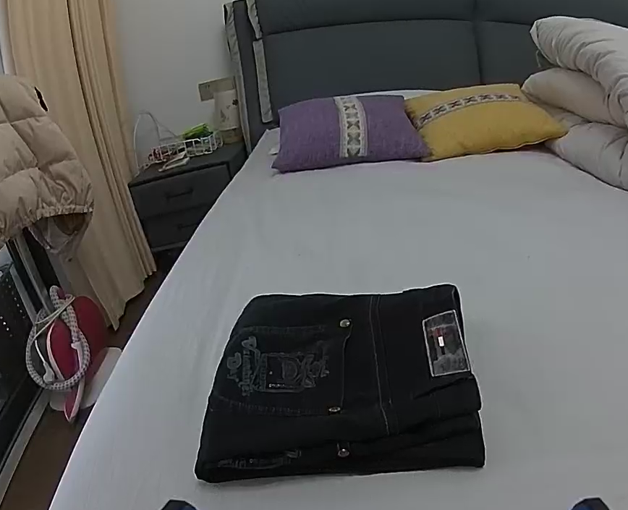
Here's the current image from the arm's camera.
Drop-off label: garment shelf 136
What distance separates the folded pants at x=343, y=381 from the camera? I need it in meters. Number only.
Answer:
0.360
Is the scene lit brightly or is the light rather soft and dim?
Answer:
The light is rather soft and dim.
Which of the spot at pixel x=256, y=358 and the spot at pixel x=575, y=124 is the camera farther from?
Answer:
spot at pixel x=575, y=124
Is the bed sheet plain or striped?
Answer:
Plain
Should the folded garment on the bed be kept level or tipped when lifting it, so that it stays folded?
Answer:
Level
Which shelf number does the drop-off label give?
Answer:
The label gives shelf number 136.
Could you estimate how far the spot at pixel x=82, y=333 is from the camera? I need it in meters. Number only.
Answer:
1.291
